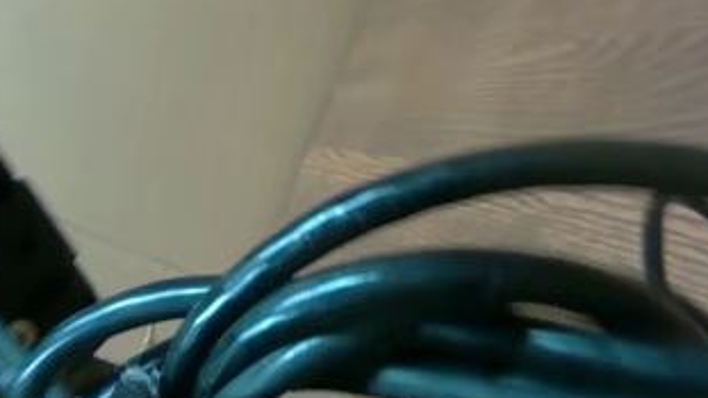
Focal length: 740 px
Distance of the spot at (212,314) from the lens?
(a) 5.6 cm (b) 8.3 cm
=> (b) 8.3 cm
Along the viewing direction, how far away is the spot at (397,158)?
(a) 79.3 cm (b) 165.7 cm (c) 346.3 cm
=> (a) 79.3 cm
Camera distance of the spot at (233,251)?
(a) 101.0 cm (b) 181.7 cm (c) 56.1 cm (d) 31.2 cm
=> (a) 101.0 cm
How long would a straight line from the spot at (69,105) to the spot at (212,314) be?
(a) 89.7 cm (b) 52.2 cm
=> (a) 89.7 cm
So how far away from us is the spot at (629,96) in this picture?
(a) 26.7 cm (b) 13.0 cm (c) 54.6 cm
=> (c) 54.6 cm
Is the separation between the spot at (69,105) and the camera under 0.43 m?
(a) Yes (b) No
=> (b) No
